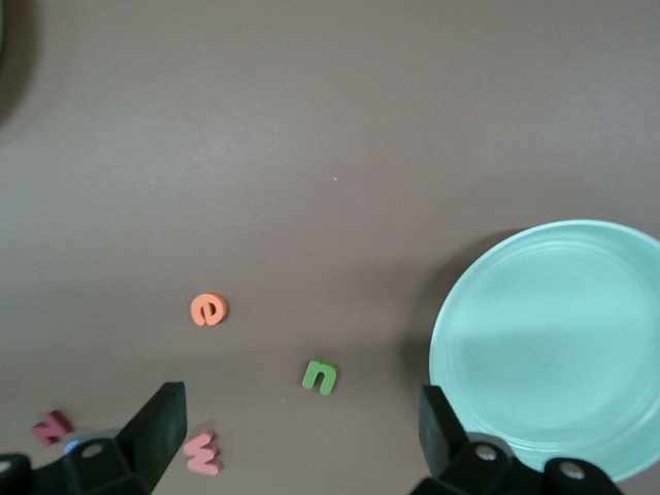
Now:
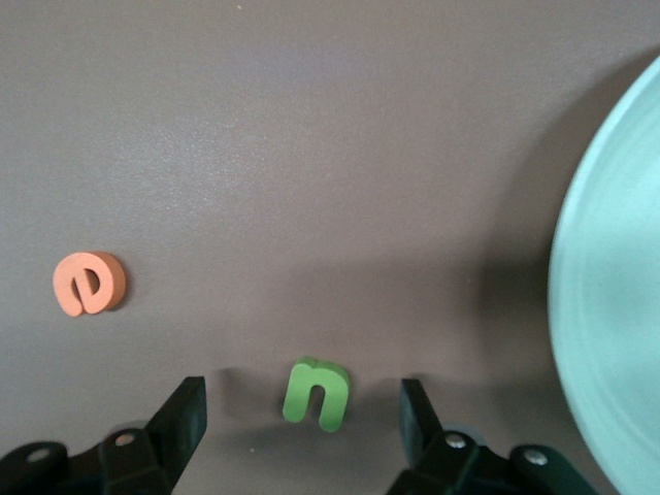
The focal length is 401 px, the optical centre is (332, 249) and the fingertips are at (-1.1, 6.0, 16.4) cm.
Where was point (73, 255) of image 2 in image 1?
[202, 294]
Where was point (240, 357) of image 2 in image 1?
[283, 354]
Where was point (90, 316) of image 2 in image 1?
[208, 326]
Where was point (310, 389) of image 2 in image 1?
[317, 374]
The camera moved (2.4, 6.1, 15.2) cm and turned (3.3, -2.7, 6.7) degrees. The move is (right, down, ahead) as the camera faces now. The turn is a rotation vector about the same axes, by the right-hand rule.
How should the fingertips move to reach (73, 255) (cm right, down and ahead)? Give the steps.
Same point in image 1: (202, 294)
Lens distortion: small
With the camera's turn undone = (202, 294) rotated by (-3.3, 2.7, -6.7) degrees = (229, 330)
Parallax in x = 229 - 73 = 156 px
Pixels from centre = 229 - 332 = -103 px
Depth = (focal length * move right - pixels from centre * move ahead) / parallax = (401 * 2.4 - (-103) * 15.2) / 156 = (962.4 - (-1565.6)) / 156 = 2528 / 156 = 16.2 cm
Right of the camera = (x - centre x) * depth / focal length = (73 - 332) * 16.2 / 401 = -10.5 cm
Down from the camera = (y - centre y) * depth / focal length = (255 - 249) * 16.2 / 401 = 0.2 cm
Offset = (right, down, depth) - fingertips = (-10.5, 0.2, 16.2) - (-1.1, 6.0, 16.4) = (-9.4, -5.8, -0.2) cm
If I closed now, would that point be between the fingertips? no
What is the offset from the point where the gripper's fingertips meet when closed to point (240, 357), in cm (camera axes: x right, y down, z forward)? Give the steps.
Same point in image 1: (283, 354)
Lens distortion: small
With the camera's turn undone = (283, 354) rotated by (-3.3, 2.7, -6.7) degrees = (315, 383)
Parallax in x = 315 - 240 = 75 px
Pixels from centre = 315 - 332 = -17 px
Depth = (focal length * move right - pixels from centre * move ahead) / parallax = (401 * 2.4 - (-17) * 15.2) / 75 = (962.4 - (-258.4)) / 75 = 1220.8 / 75 = 16.3 cm
Right of the camera = (x - centre x) * depth / focal length = (240 - 332) * 16.3 / 401 = -3.7 cm
Down from the camera = (y - centre y) * depth / focal length = (357 - 249) * 16.3 / 401 = 4.4 cm
Offset = (right, down, depth) - fingertips = (-3.7, 4.4, 16.3) - (-1.1, 6.0, 16.4) = (-2.6, -1.6, -0.1) cm
If I closed now, would that point be between the fingertips? maybe
